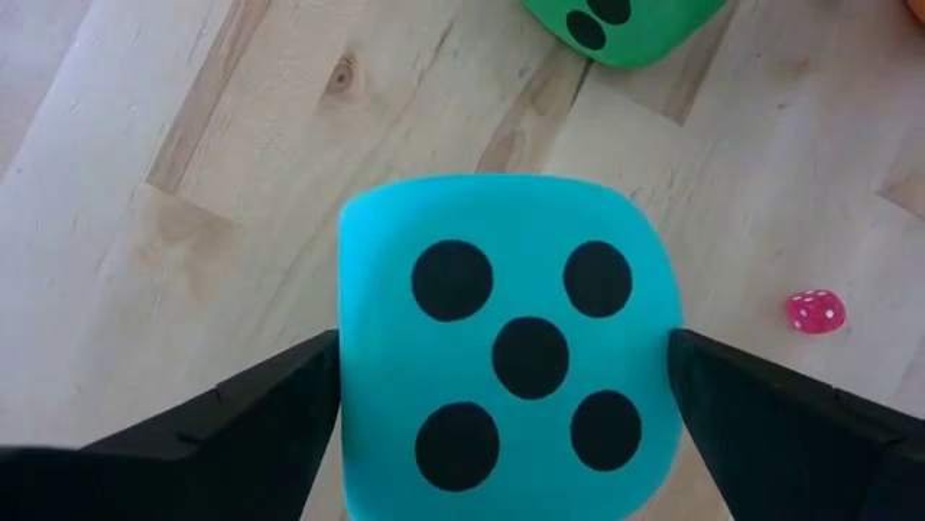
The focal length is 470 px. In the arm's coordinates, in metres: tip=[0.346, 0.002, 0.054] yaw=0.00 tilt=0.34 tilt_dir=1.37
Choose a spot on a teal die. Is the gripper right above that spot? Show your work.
Teal die: pixel (506, 348)
Spot straight below the gripper: (509, 346)
Gap right in the picture ≈ -0.002 m
Gap up in the picture ≈ 0.002 m
Picture right, in the arm's axes = (cos(yaw), sin(yaw)) = (cos(0.00), sin(0.00)) = (1.000, 0.000)
Picture up, in the arm's axes = (-sin(yaw), cos(yaw)) = (0.000, 1.000)
Move = gap right × picture right + gap up × picture up = -0.002 × (1.000, 0.000) + 0.002 × (0.000, 1.000) = (-0.002, 0.002) m
Target = tip + move = (0.346, 0.002) + (-0.002, 0.002) = (0.344, 0.004) m
Distance to move = √((-0.002)² + 0.002²) = 0.003 m
Lined up (within 0.02 m)? 0.003 < 0.02, so yes
